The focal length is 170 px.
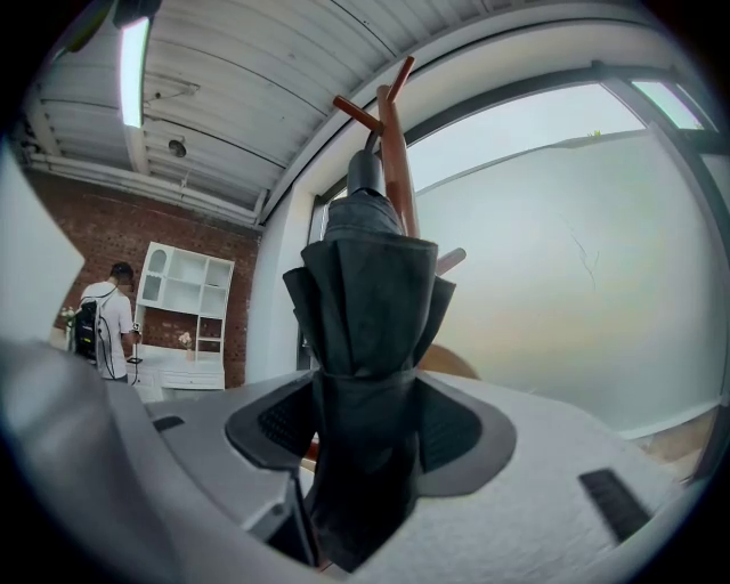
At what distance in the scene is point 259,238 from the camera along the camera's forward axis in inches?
92.64

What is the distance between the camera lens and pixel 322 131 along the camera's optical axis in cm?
107.7

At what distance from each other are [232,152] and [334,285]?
2379 mm

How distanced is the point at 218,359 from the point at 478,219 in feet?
9.027

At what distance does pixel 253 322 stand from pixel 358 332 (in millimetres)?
2145

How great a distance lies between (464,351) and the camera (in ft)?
2.066

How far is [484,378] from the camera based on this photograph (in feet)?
1.815

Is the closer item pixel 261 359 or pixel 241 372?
pixel 261 359

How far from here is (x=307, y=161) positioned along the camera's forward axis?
1.372 meters

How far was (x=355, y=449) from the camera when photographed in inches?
2.81

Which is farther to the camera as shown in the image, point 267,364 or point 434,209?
point 267,364

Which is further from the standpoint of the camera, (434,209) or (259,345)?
(259,345)

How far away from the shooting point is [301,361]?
139.3 centimetres

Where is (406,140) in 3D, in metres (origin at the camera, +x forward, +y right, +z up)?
(1.008, 0.295, 1.080)

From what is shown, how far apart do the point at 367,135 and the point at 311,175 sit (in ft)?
2.193

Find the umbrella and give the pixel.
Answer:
(366, 290)

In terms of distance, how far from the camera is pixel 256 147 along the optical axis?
4.260 feet

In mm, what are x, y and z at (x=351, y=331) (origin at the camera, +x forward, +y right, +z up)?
(76, -6, -19)
